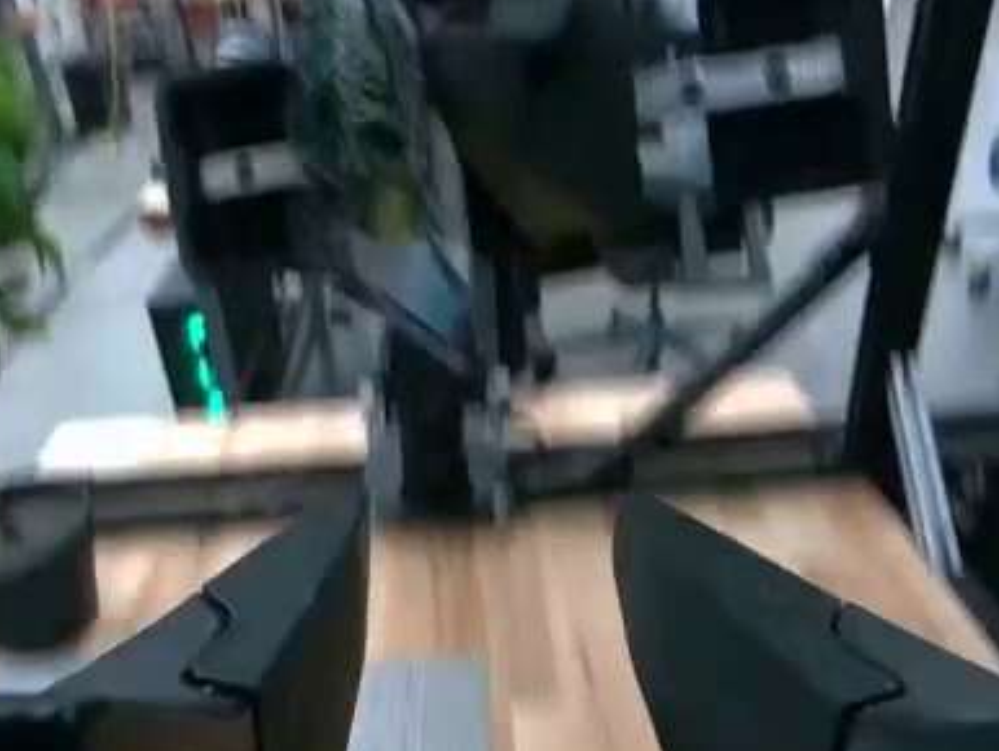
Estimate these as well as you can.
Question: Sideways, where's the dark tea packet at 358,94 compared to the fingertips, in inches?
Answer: Probably 1.2 inches to the left.

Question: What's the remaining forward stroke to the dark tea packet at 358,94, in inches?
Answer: Roughly 5.1 inches.

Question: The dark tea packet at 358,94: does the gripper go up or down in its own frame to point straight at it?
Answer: Move the gripper up.

